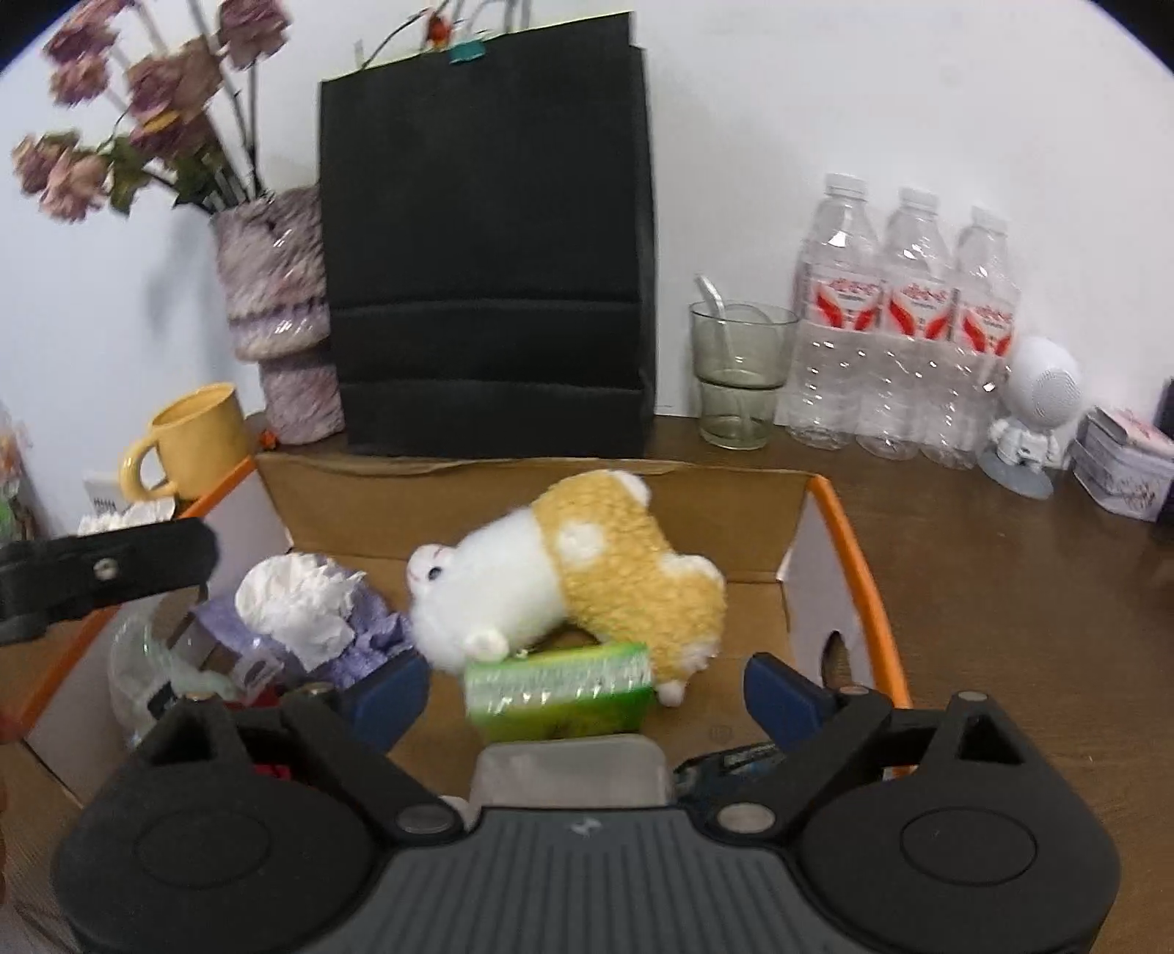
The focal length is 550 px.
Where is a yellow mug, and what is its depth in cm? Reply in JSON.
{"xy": [202, 439], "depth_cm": 38.5}
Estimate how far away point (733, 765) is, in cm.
17.6
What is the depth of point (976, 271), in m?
0.316
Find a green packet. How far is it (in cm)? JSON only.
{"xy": [593, 690], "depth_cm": 18.5}
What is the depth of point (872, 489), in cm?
37.8
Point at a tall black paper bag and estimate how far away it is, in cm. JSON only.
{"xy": [491, 233], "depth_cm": 33.1}
